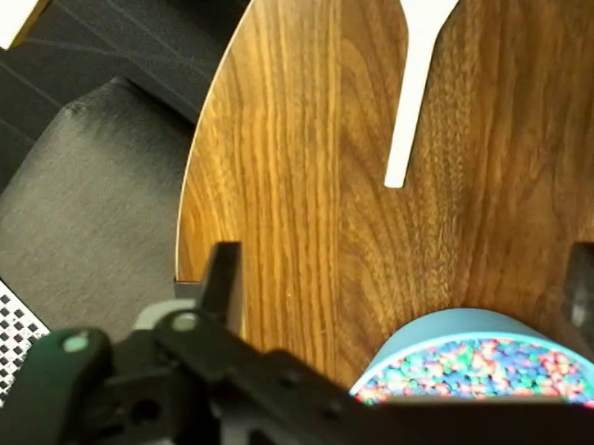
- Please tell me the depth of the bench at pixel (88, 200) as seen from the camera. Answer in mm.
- 1145 millimeters
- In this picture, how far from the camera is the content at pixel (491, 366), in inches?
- 14.5 inches
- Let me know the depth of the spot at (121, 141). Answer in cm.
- 114.9 centimeters
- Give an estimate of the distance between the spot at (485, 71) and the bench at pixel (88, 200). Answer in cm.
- 95.9 centimeters
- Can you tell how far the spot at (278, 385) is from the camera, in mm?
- 91 millimeters
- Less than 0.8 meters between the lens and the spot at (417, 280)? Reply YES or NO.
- YES
